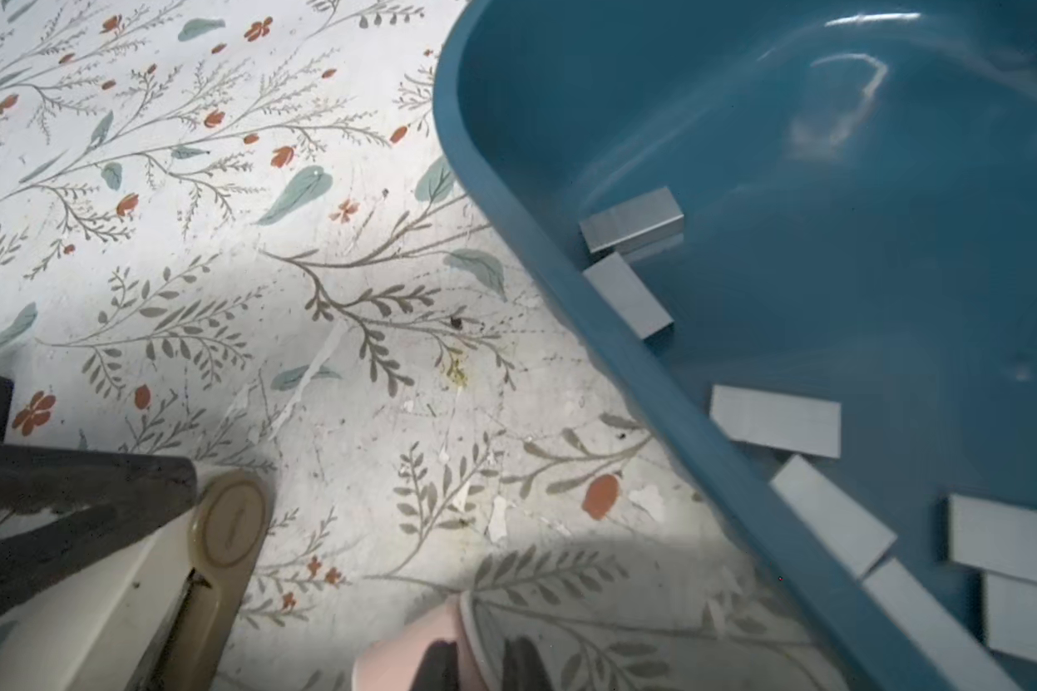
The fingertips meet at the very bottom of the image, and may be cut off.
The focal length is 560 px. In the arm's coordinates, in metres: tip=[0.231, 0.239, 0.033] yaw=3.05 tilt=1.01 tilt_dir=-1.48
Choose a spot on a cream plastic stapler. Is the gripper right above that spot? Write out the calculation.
Cream plastic stapler: at (101, 628)
Where the gripper would land: (479, 674)
Error right in the picture: about -0.079 m
Error up in the picture: about 0.009 m
Picture right, in the arm's axes = (cos(yaw), sin(yaw)) = (cos(3.05), sin(3.05)) = (-0.996, 0.091)
Picture up, in the arm's axes = (-sin(yaw), cos(yaw)) = (-0.091, -0.996)
Move = error right * picture right + error up * picture up = -0.079 * (-0.996, 0.091) + 0.009 * (-0.091, -0.996) = (0.078, -0.016) m
New position = tip + move = (0.231, 0.239) + (0.078, -0.016) = (0.309, 0.223) m
Length of the move = sqrt(0.078^2 + (-0.016)^2) = 0.080 m
Lined up (within 0.02 m)? 0.080 >= 0.02, so no
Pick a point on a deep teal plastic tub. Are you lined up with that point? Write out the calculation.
Deep teal plastic tub: at (455, 127)
Where the gripper would land: (479, 674)
Error right in the picture: about 0.006 m (as if seen from straight overhead; perspective puts the point's pixel left of the landing spot)
Error up in the picture: about 0.086 m
Picture right, in the arm's axes = (cos(yaw), sin(yaw)) = (cos(3.05), sin(3.05)) = (-0.996, 0.091)
Picture up, in the arm's axes = (-sin(yaw), cos(yaw)) = (-0.091, -0.996)
Move = error right * picture right + error up * picture up = 0.006 * (-0.996, 0.091) + 0.086 * (-0.091, -0.996) = (-0.014, -0.085) m
New position = tip + move = (0.231, 0.239) + (-0.014, -0.085) = (0.217, 0.154) m
Length of the move = sqrt((-0.014)^2 + (-0.085)^2) = 0.086 m
Lined up (within 0.02 m)? 0.086 >= 0.02, so no
